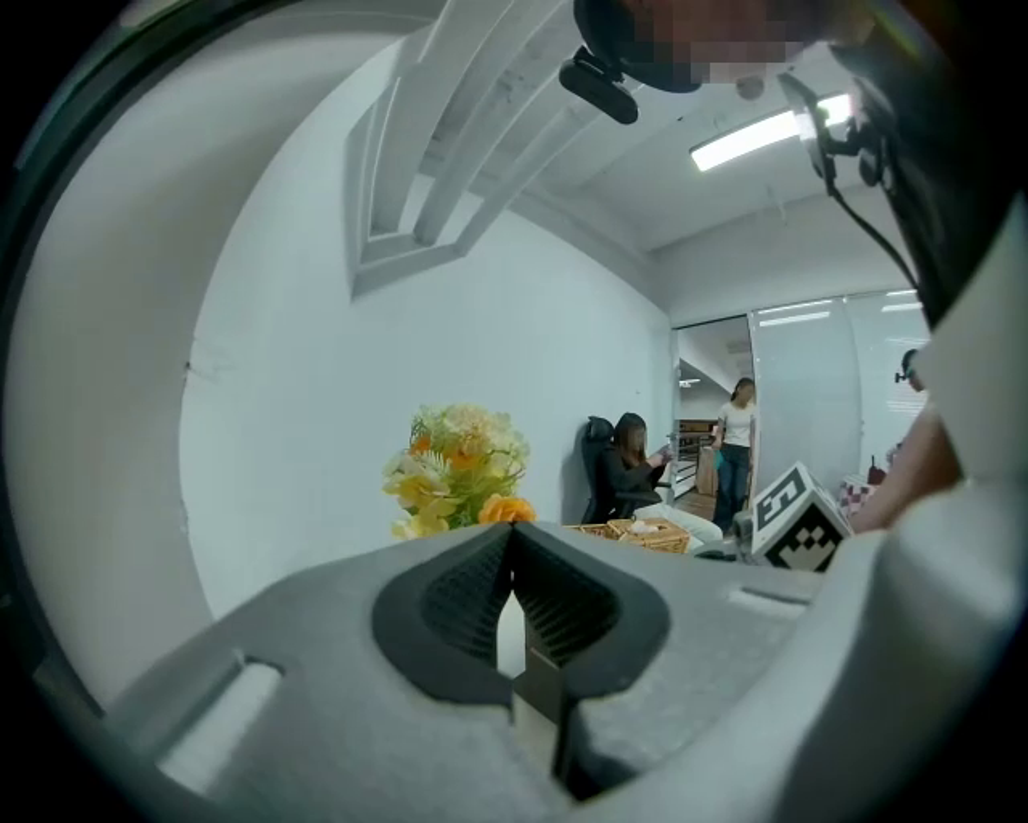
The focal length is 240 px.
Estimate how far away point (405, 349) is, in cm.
106.7
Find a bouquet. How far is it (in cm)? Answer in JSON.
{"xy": [458, 473], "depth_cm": 20.6}
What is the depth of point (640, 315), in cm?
228.4
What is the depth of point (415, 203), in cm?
106.8
